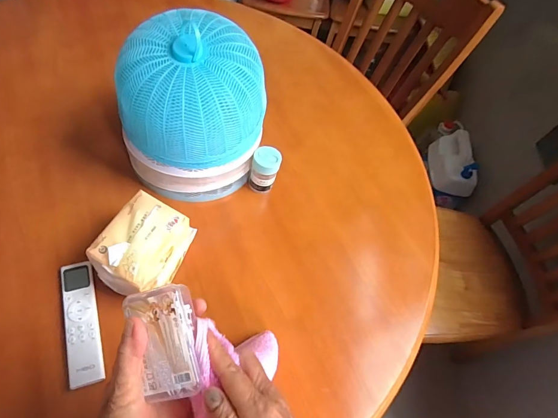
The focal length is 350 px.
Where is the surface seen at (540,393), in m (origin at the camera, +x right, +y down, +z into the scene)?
(0.724, 0.523, 1.098)

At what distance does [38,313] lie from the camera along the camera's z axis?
0.46m

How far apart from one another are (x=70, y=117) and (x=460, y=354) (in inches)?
54.25

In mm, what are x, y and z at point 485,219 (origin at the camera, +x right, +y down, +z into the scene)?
(613, 33, 1167)

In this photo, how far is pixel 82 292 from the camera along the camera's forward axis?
1.571 ft

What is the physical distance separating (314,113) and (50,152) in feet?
1.77

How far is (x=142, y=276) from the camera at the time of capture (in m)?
0.44

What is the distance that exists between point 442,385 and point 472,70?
124.3 centimetres

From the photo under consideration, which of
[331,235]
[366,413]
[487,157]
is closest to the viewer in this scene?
[366,413]

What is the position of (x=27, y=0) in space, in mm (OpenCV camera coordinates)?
(-649, -539, 831)

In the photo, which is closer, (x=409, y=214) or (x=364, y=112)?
(x=409, y=214)

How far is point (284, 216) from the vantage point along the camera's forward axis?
0.65 m

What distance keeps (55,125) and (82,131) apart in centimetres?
6.1

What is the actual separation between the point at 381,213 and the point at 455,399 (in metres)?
0.94

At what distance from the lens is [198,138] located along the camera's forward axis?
1.618ft

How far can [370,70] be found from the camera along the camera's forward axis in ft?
3.87

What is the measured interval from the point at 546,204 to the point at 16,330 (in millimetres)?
1192

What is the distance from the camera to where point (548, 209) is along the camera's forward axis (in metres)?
0.99

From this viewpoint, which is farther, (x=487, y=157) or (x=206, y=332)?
(x=487, y=157)

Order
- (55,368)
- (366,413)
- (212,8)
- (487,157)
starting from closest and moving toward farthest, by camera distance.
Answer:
(55,368) → (366,413) → (212,8) → (487,157)

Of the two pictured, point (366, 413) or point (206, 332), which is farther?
point (366, 413)

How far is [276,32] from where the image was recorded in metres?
0.93

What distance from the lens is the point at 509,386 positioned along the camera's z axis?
1.17 metres
